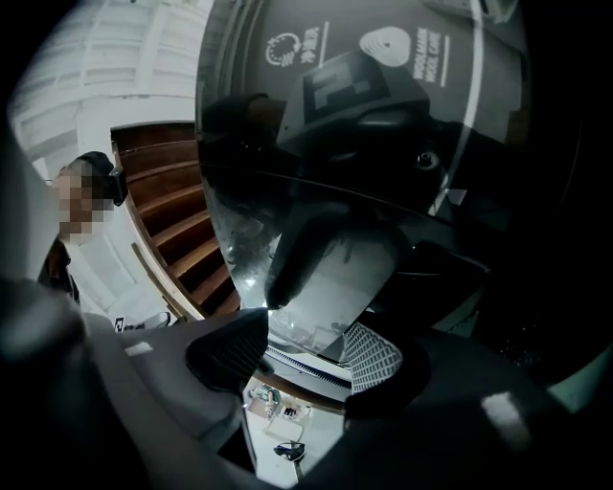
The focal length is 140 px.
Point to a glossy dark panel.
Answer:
(383, 58)

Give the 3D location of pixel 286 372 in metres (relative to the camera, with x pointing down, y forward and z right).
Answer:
(0.599, 0.507, -0.096)

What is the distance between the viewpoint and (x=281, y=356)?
453 mm

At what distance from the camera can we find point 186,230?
0.976 metres

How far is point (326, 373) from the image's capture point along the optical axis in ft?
1.350

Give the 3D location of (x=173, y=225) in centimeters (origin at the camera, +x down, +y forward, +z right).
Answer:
(-12.0, 96.7, -114.8)

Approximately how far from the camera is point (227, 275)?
4.038 ft

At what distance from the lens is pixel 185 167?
3.335ft

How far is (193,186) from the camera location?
1.160 m

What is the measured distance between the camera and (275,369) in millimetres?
538

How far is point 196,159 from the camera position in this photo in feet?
3.975
